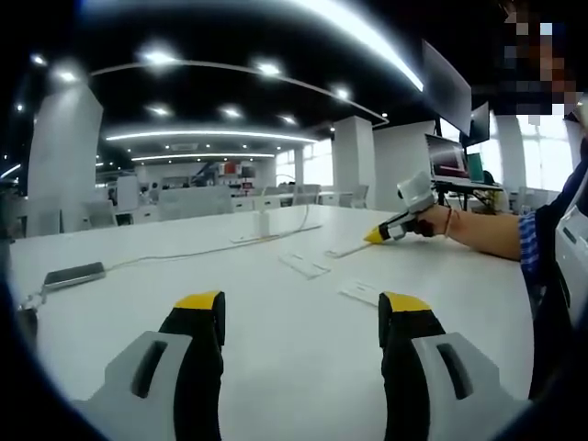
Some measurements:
Say the depth of pixel (424, 259). A rough figure will do. Spell it out. -> Thirty-one centimetres
What's the z-distance of pixel (344, 317) from the camera? A rough figure will do. Spell it out. -> Eighteen centimetres
Estimate, in the real 3D scene, the distance from pixel (370, 165) to pixel (250, 139). A rough figure will do. Spell it out. -> Three hundred forty-four centimetres
depth of pixel (370, 165)
A rough figure will do. Spell it out. -> Four hundred thirty-six centimetres
What's the range from the camera to pixel (275, 243)? A rough figure will do. Spell it out. -> Forty-eight centimetres
Which of the two, pixel (150, 128) or pixel (250, 139), is further from the camera? -> Pixel (250, 139)
Estimate the camera's range to pixel (374, 283). A rough figure will do. Spell it out. -> Twenty-five centimetres
